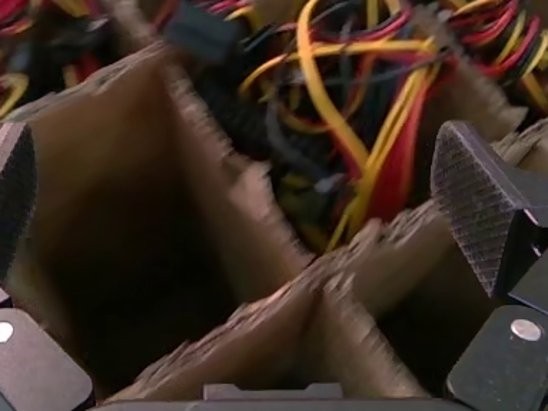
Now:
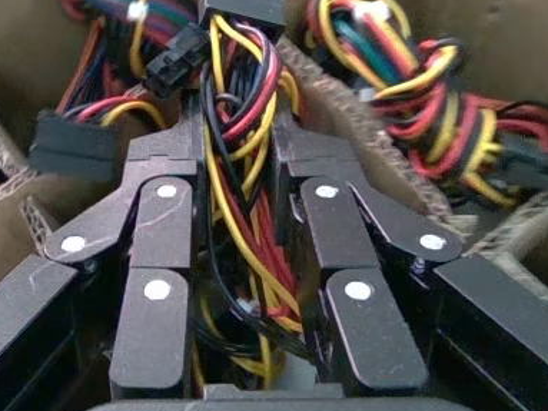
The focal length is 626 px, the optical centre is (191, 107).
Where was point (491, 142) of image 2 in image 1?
[547, 51]
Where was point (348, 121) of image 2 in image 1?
[430, 28]
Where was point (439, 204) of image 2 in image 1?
[499, 98]
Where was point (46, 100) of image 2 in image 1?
hidden
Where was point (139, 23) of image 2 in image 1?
out of view
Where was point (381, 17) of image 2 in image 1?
out of view
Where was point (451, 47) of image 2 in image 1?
out of view
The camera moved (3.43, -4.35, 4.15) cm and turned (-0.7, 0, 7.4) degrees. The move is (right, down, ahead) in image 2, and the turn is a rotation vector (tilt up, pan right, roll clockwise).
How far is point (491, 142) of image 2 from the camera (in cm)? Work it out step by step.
Same point in image 1: (547, 51)
Lens distortion: small
Without the rotation = (547, 51) rotated by (0.7, 0, -7.4) degrees = (537, -2)
Shift in y = -2 - 142 = -144 px
Pixels from centre = -2 - 107 = -109 px
Depth = (focal length * move down - pixels from centre * move ahead) / shift = (626 * (-4.35) - (-109) * 4.15) / (-144) = (-2723.1 - (-452.35)) / (-144) = -2270.75 / (-144) = 15.8 cm
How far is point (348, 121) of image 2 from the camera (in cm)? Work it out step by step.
Same point in image 1: (430, 28)
Lens distortion: small
Without the rotation = (430, 28) rotated by (0.7, 0, -7.4) degrees = (418, -10)
Shift in y = -10 - 121 = -131 px
Pixels from centre = -10 - 107 = -117 px
Depth = (focal length * move down - pixels from centre * move ahead) / shift = (626 * (-4.35) - (-117) * 4.15) / (-131) = (-2723.1 - (-485.55)) / (-131) = -2237.55 / (-131) = 17.1 cm
